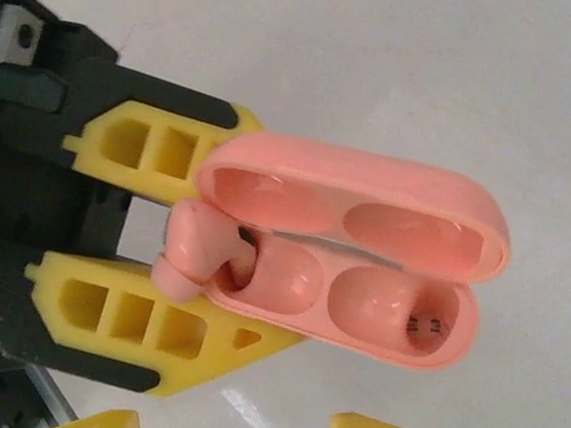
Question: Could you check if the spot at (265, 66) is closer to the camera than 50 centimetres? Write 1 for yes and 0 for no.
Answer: 1

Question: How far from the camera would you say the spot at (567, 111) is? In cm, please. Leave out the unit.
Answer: 27.1

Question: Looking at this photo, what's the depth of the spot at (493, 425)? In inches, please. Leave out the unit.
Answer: 9.8

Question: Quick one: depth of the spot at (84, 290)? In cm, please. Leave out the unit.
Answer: 12.0

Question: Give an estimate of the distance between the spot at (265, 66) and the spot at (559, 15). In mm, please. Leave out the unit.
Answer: 161

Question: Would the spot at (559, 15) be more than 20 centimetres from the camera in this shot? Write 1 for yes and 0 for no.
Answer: 1

